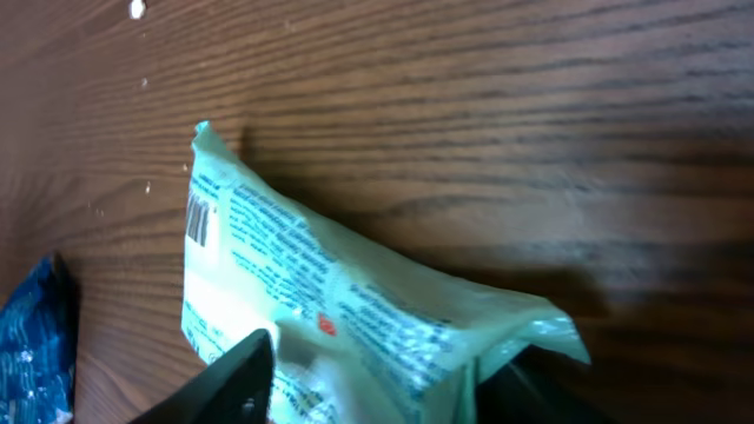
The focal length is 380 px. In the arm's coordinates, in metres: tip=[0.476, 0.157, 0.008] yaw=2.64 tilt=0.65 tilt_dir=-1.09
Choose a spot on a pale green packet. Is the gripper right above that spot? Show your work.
Pale green packet: at (394, 333)
Going straight down, the gripper lands at: (372, 350)
Gap right in the picture ≈ 0.014 m
Gap up in the picture ≈ 0.012 m
Picture right, in the arm's axes = (cos(yaw), sin(yaw)) = (cos(2.64), sin(2.64)) = (-0.877, 0.481)
Picture up, in the arm's axes = (-sin(yaw), cos(yaw)) = (-0.481, -0.877)
Move = gap right × picture right + gap up × picture up = 0.014 × (-0.877, 0.481) + 0.012 × (-0.481, -0.877) = (-0.018, -0.004) m
Goal = tip + move = (0.476, 0.157) + (-0.018, -0.004) = (0.458, 0.153) m
Distance to move = √((-0.018)² + (-0.004)²) = 0.018 m
Lined up (within 0.02 m)? 0.018 < 0.02, so yes
